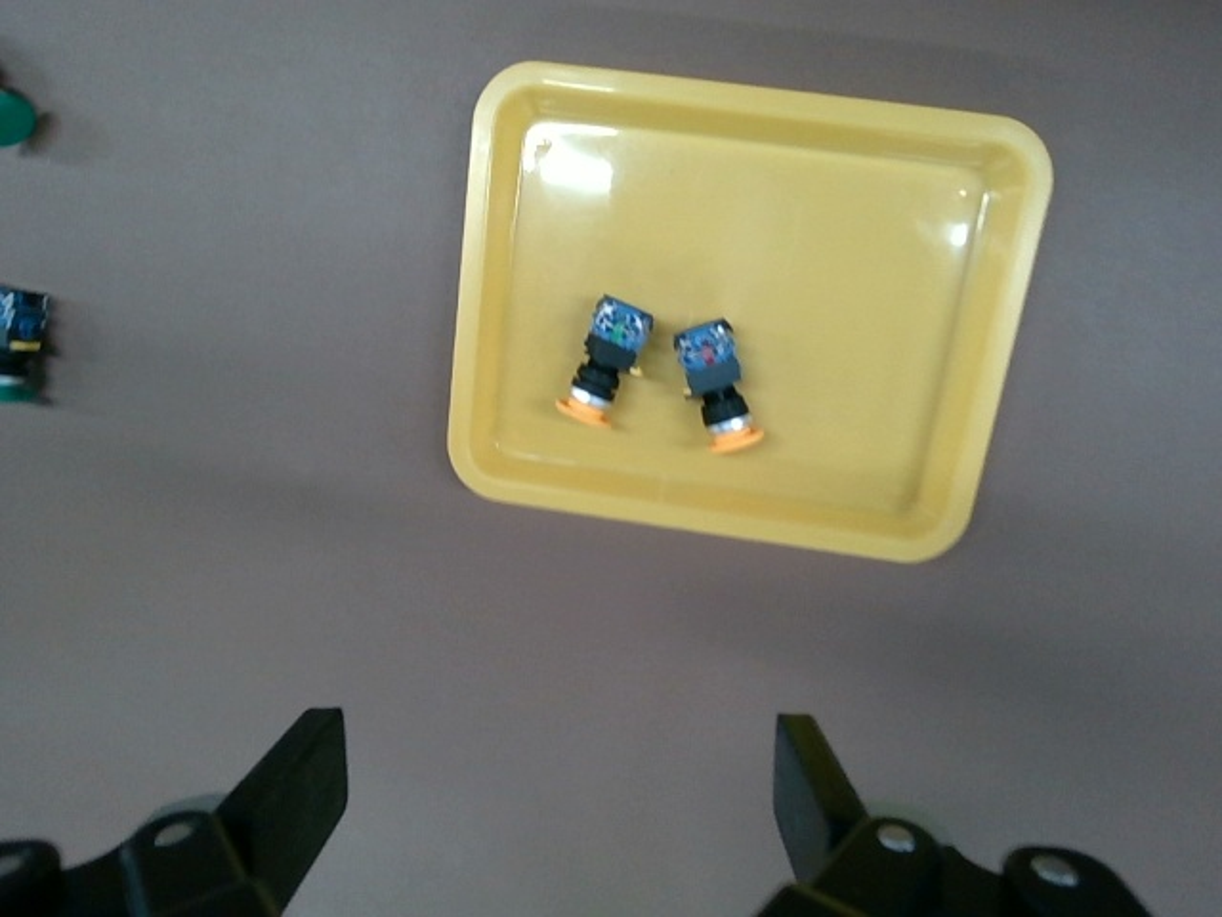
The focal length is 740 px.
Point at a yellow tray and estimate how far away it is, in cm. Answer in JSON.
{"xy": [860, 234], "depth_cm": 45.2}
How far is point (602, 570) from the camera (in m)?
0.518
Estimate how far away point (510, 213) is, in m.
0.465
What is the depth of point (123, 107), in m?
0.477
